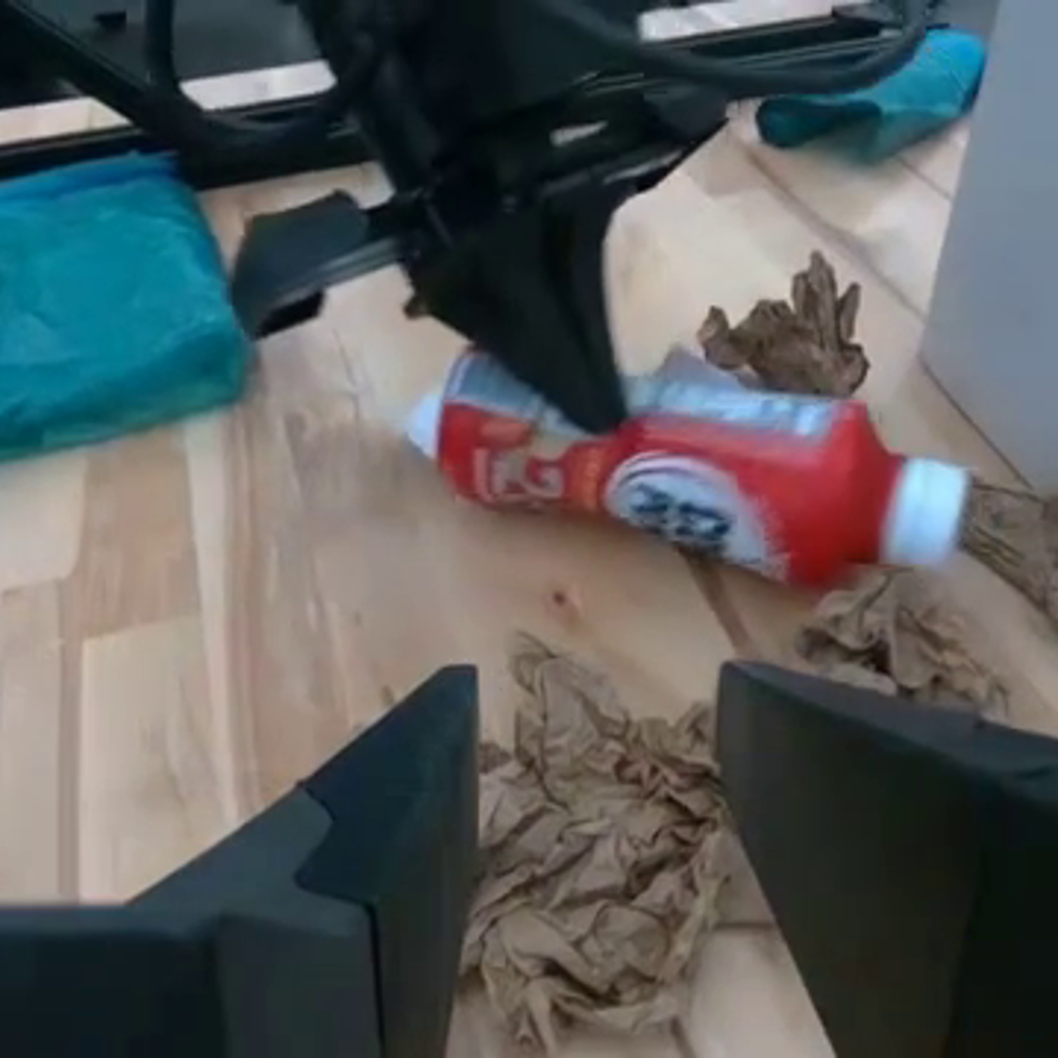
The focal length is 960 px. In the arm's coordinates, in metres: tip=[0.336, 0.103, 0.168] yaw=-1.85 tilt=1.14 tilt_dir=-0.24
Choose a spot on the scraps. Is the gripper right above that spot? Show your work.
Scraps: at (589, 853)
Going straight down, the gripper lands: below the image
Gap right in the image ≈ -0.001 m
Gap up in the image ≈ 0.056 m
Image right, in the arm's axes = (cos(yaw), sin(yaw)) = (cos(-1.85), sin(-1.85)) = (-0.276, -0.961)
Image up, in the arm's axes = (-sin(yaw), cos(yaw)) = (0.961, -0.276)
Move = gap right × image right + gap up × image up = -0.001 × (-0.276, -0.961) + 0.056 × (0.961, -0.276) = (0.054, -0.014) m
New position = tip + move = (0.336, 0.103) + (0.054, -0.014) = (0.390, 0.089) m
Distance to move = √(0.054² + (-0.014)²) = 0.056 m
Lined up (within 0.02 m)? 0.056 ≥ 0.02, so no
